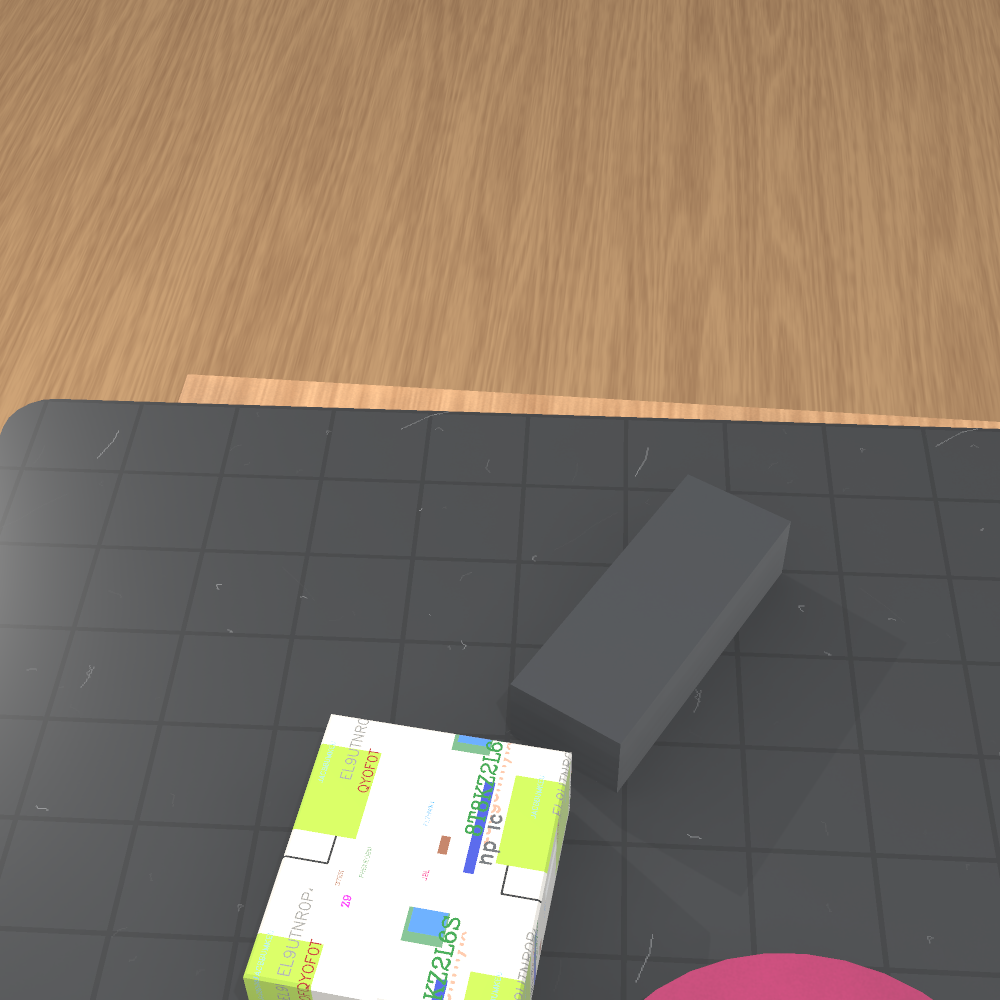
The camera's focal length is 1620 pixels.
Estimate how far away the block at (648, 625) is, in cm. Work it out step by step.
Physical span ≈ 4.4 cm
Edge pixels: (594, 585), (708, 670)
Span in pixels = √((708 - 594)² + (670 - 585)²) = 142 px
Depth = focal length × physical span / span in pixels = 1620 × 4.4 / 142 = 50.2 cm
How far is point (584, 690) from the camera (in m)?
0.470
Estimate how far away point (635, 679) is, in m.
0.473
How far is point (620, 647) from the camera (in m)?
0.481
